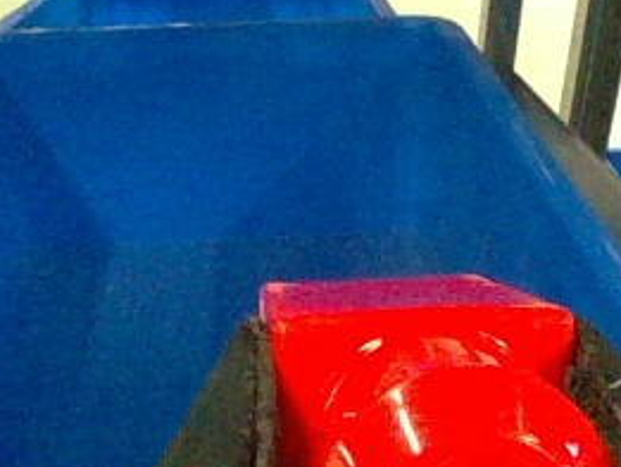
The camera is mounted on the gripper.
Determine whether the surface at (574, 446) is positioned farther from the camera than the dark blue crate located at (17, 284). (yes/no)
no

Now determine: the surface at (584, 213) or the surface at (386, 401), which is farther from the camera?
the surface at (584, 213)

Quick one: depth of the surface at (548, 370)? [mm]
about 91 mm

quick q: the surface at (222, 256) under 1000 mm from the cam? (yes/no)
yes

